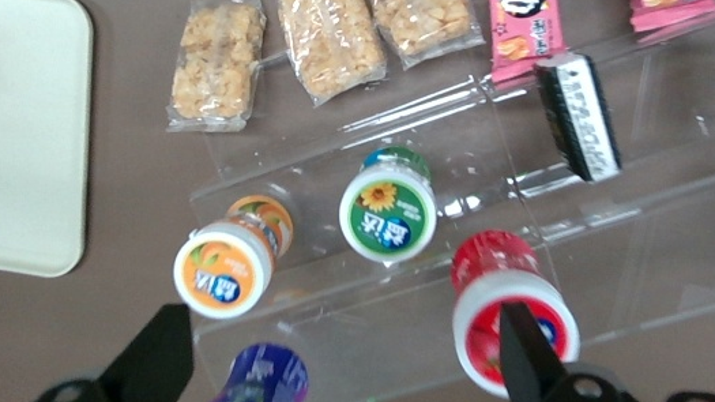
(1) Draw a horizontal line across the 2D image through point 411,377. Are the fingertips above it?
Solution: yes
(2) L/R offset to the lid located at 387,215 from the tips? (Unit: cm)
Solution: 1.1 centimeters right
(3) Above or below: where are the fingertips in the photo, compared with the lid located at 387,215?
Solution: below
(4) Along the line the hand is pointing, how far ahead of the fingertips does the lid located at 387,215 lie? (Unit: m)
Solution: 0.138 meters
